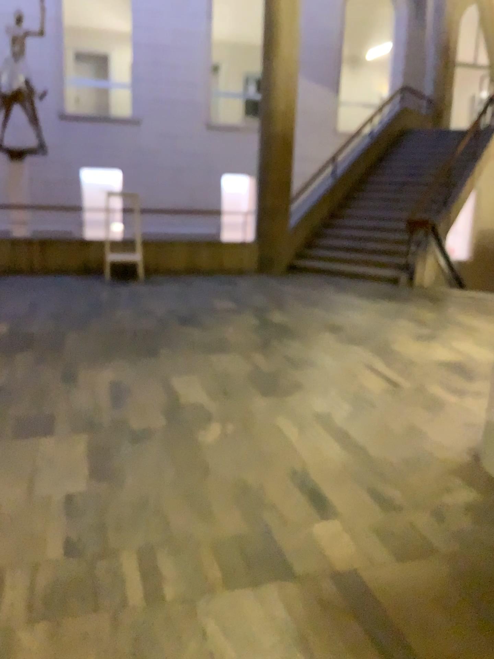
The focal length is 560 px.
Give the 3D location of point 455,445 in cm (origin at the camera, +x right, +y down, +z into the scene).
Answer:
(117, 69, 313)

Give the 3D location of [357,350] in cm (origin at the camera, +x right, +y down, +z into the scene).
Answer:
(97, 24, 485)

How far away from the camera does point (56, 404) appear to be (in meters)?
3.49

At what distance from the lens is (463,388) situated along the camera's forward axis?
401 cm

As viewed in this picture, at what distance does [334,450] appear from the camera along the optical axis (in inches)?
119

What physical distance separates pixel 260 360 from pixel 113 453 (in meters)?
1.85

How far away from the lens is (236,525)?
2.31 meters

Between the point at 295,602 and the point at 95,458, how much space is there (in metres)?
1.34

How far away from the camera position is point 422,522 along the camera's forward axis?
2.39m

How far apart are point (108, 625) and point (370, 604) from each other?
0.87 meters

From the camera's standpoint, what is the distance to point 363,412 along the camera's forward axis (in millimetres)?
3551

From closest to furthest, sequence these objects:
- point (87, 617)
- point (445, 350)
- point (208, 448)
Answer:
point (87, 617) < point (208, 448) < point (445, 350)

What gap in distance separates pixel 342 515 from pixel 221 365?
2.07 m

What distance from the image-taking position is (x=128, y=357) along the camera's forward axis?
4406mm

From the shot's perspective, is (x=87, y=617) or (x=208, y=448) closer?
(x=87, y=617)

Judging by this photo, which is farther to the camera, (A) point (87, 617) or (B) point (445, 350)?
(B) point (445, 350)

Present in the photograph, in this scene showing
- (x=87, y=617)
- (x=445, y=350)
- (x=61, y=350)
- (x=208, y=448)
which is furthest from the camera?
(x=445, y=350)

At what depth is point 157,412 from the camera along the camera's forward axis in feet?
11.2

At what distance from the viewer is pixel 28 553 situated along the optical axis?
6.90ft

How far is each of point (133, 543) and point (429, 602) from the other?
3.62 ft

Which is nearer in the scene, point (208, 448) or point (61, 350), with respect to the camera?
point (208, 448)

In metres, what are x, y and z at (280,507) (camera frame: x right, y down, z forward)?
(0.15, 0.81, 2.45)

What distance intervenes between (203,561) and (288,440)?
3.70ft
